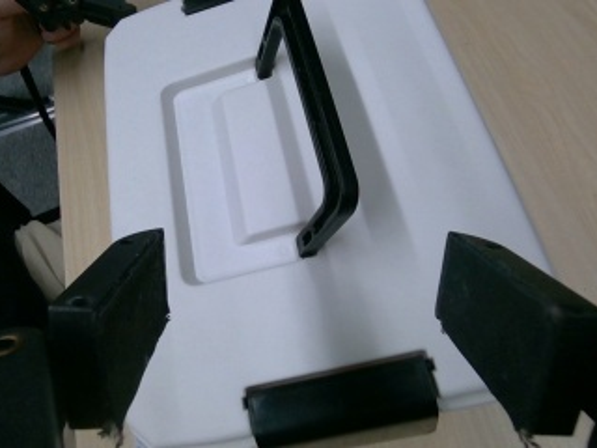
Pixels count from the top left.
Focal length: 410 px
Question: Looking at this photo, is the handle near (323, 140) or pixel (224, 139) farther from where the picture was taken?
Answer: pixel (224, 139)

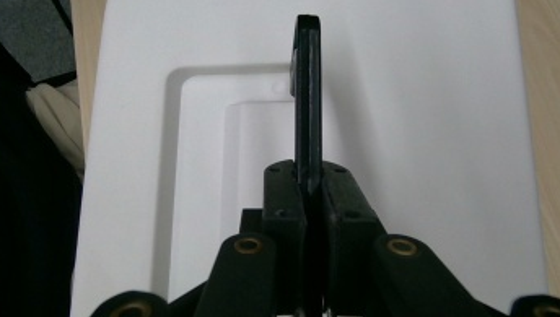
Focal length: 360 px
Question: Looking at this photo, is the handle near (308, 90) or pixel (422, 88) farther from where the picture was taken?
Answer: pixel (422, 88)

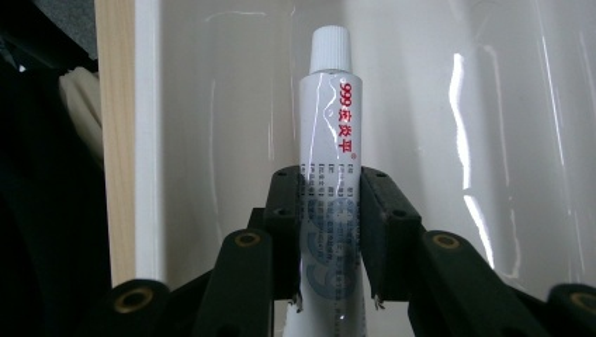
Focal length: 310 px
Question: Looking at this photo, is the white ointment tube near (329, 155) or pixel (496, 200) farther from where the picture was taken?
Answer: pixel (496, 200)

